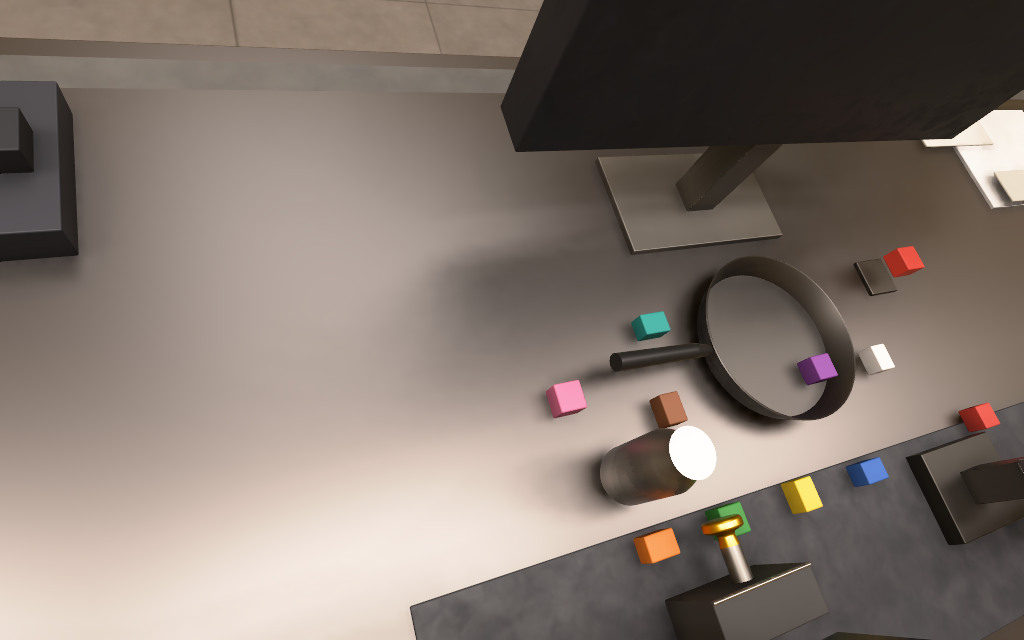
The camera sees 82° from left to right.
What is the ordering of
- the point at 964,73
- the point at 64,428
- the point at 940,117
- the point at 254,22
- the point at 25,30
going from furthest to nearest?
the point at 254,22
the point at 25,30
the point at 940,117
the point at 964,73
the point at 64,428

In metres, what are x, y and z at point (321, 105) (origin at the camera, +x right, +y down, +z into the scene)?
(-0.246, -0.277, 0.759)

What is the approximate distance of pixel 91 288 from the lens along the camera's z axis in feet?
1.92

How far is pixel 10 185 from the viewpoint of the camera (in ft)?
1.81

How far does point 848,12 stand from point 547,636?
2.169 feet

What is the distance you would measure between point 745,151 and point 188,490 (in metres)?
0.74

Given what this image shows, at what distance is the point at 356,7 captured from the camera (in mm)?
1847

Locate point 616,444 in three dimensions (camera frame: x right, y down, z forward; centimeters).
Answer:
(12.4, 14.8, 69.7)

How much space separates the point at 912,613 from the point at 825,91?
63.9cm

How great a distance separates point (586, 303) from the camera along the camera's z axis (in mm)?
764

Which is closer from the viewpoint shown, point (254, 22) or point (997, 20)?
point (997, 20)

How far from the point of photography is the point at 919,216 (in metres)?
1.07

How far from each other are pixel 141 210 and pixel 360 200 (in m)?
0.23

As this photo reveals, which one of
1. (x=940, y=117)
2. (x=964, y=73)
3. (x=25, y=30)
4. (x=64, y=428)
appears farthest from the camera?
(x=25, y=30)

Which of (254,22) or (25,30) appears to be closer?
(25,30)

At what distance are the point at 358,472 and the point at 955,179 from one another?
1247mm

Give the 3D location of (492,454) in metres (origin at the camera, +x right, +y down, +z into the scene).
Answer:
(-0.021, 0.148, 0.645)

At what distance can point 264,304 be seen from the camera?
0.63m

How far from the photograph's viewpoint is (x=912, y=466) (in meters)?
0.82

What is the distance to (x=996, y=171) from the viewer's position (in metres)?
1.16

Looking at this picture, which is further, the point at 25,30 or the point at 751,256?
the point at 25,30

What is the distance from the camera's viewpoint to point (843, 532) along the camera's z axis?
29.21 inches

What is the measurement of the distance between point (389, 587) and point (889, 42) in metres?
0.74
